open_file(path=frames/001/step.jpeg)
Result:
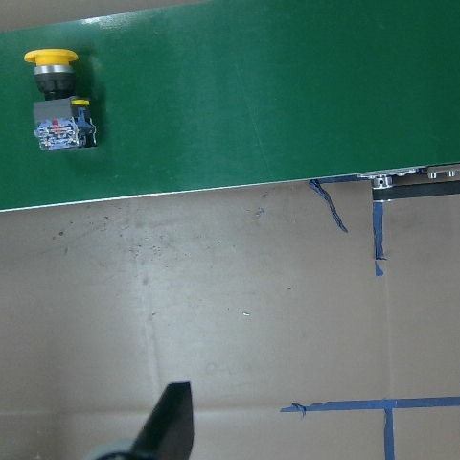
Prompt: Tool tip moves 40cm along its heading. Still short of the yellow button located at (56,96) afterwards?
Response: no

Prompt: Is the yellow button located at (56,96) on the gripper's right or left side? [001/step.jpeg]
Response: left

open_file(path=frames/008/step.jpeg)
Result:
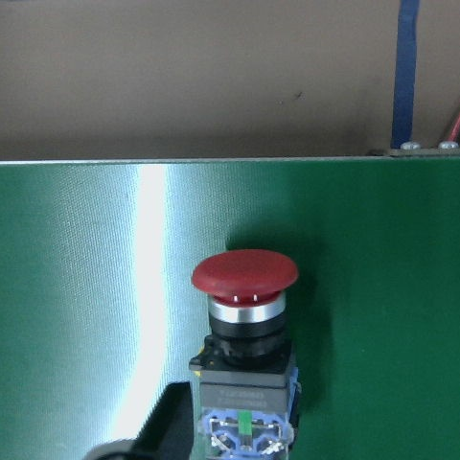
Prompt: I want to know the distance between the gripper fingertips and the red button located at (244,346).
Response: about 3.3cm

